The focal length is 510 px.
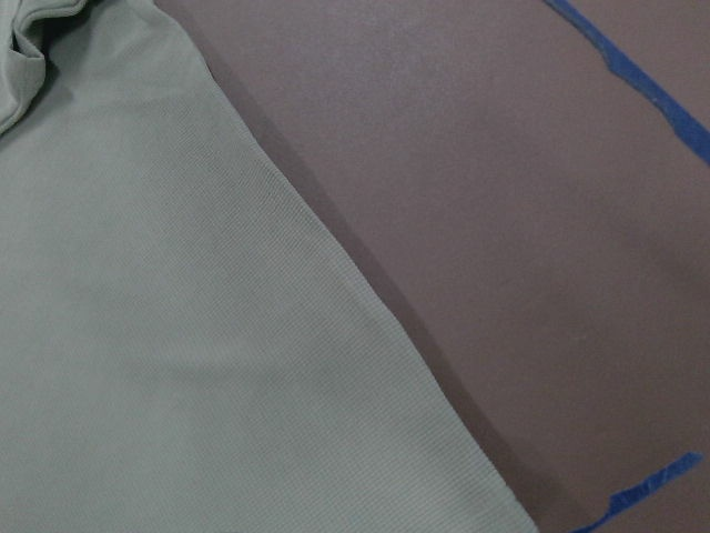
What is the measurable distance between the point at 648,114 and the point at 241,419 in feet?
0.773

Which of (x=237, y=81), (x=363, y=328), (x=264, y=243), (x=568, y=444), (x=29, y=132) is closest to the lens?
(x=568, y=444)

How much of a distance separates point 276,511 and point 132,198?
0.191m

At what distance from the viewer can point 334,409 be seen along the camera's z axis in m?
0.243

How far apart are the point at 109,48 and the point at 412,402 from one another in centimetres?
28.6

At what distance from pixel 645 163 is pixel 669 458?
121mm

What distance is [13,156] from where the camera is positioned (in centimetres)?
33.7

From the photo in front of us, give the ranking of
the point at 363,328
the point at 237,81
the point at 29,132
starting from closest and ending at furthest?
the point at 363,328 → the point at 237,81 → the point at 29,132

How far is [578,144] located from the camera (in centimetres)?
22.9

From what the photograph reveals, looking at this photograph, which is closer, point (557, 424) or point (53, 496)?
point (557, 424)

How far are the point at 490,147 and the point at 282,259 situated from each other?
0.116m

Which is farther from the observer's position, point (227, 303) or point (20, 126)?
point (20, 126)

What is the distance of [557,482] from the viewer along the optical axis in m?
0.211

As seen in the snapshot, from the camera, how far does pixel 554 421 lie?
21.5 centimetres

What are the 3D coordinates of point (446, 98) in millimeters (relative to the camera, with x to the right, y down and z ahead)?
(44, -82, 252)

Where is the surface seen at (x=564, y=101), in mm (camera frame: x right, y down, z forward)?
(95, -75, 235)

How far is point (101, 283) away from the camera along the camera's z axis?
29.7cm

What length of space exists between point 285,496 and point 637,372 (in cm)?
16.6

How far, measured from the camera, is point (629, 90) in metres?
0.226

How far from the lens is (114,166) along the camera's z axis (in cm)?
30.8

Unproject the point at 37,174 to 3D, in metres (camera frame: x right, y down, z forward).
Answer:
(-0.204, -0.058, 0.327)

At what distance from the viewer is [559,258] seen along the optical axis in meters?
0.225

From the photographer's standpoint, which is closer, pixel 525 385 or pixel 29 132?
pixel 525 385
